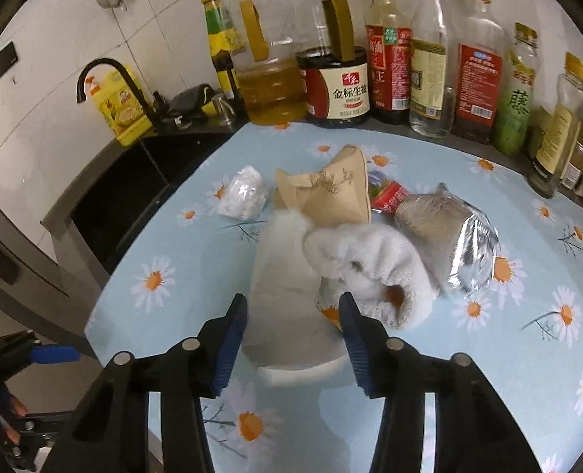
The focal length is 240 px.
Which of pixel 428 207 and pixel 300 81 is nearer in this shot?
pixel 428 207

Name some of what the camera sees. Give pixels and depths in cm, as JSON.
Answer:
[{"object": "red wrapper", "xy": [391, 195], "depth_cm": 19.7}]

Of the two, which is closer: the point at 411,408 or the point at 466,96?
the point at 411,408

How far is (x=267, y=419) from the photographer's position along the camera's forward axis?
128mm

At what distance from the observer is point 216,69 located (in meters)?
0.349

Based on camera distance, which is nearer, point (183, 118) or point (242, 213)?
point (242, 213)

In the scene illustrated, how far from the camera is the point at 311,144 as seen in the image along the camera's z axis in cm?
30.2

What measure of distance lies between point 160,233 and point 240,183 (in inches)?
5.13

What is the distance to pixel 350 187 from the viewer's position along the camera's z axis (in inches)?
6.95

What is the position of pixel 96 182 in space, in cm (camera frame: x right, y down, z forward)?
(-52.2, -14.9, 46.7)

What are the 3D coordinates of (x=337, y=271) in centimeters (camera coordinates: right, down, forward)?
(2.6, 1.9, 13.1)

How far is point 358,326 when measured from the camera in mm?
88

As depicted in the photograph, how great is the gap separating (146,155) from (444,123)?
71.5cm

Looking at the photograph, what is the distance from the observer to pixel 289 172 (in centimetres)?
27.4

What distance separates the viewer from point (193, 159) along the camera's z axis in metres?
0.502

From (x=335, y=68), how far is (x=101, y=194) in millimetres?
630

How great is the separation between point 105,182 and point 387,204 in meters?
0.671

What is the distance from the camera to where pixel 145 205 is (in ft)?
2.038
